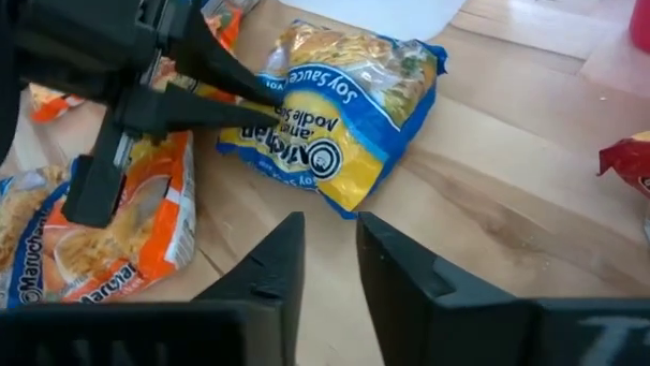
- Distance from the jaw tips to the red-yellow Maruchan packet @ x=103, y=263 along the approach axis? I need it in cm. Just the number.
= 8.9
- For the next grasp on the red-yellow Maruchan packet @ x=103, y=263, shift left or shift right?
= left
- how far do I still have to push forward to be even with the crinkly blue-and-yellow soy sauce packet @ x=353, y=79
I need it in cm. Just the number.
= 10.8
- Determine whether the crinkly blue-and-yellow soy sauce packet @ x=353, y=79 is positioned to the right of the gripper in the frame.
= yep
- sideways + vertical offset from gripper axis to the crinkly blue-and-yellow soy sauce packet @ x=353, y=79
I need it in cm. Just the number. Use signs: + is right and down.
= (1.7, -3.5)
